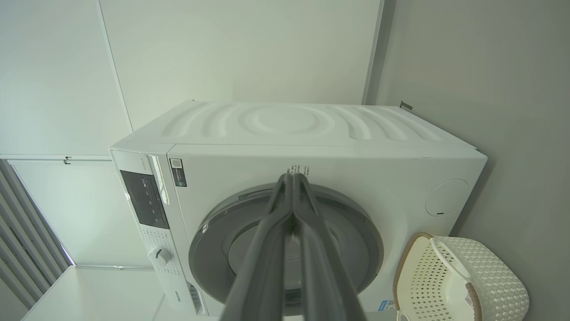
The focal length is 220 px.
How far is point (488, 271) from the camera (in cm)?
38.5
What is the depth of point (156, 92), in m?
1.025
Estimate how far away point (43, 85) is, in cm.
101.0
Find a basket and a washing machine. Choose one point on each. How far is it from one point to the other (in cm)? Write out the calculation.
Basket: pixel (479, 298), depth ≈ 33.9 cm
Washing machine: pixel (390, 170), depth ≈ 42.9 cm
Offset in the image plane ≈ 22.9 cm
Depth offset = 42.9 - 33.9 = 9.0 cm
Total distance = √(offset in the image plane² + depth offset²) = √(22.9² + 9.0²) = 24.6 cm
